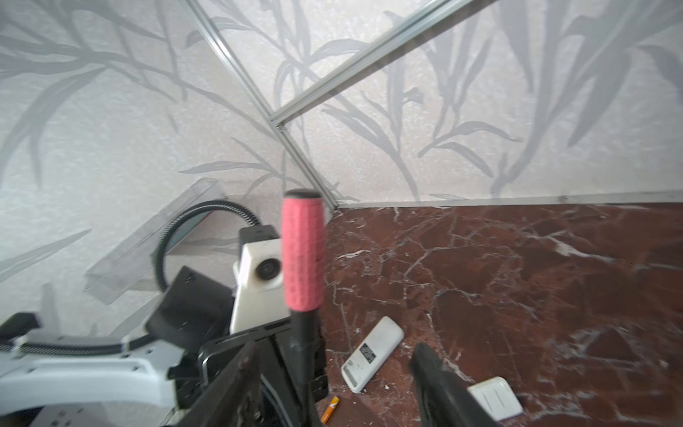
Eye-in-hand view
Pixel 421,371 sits 8.1cm from the camera.
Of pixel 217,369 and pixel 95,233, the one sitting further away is pixel 95,233.
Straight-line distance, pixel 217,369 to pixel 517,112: 56.7cm.
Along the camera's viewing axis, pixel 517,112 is 43.5cm out.
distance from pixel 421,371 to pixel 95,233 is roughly 80.7cm
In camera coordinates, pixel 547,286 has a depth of 37.5cm.
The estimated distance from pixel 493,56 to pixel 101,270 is 95.2cm.
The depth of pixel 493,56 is 40.2cm.
